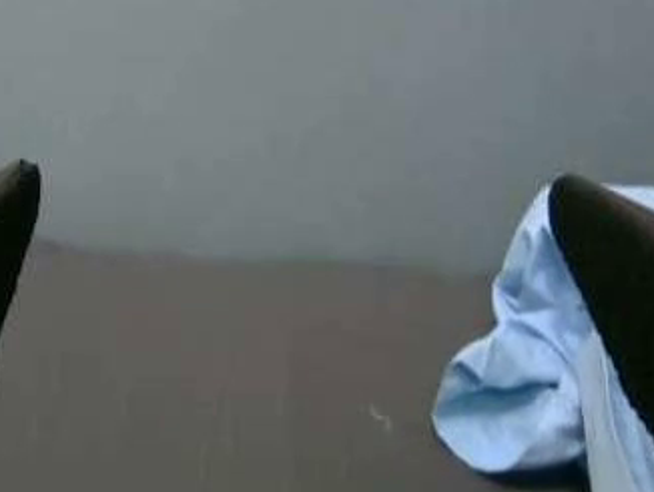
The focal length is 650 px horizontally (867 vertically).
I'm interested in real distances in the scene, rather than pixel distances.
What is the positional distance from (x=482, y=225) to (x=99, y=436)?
486mm

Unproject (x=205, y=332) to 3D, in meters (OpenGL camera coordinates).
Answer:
(-0.117, -0.061, -0.616)

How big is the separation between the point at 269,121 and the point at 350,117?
0.091 metres

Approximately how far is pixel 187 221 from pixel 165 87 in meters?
0.130

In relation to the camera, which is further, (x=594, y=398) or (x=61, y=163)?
(x=61, y=163)

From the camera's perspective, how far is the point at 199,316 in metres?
0.644

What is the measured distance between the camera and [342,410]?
21.16 inches

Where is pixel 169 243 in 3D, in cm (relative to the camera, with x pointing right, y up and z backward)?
(-19.8, 0.2, -79.5)

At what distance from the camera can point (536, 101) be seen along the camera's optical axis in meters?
0.748

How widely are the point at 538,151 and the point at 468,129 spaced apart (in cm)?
8.2

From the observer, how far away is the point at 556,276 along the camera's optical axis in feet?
1.776

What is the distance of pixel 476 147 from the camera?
762 mm

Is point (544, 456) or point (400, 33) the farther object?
point (400, 33)

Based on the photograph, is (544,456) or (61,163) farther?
(61,163)

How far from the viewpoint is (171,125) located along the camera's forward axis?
29.24 inches

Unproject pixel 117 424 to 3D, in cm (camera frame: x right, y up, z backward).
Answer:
(-16.6, -10.5, -50.1)

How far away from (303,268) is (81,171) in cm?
28.5

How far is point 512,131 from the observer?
75.8cm

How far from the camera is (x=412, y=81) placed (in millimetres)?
734

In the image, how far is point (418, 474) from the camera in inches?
19.11

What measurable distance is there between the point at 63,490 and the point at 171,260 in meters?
0.323
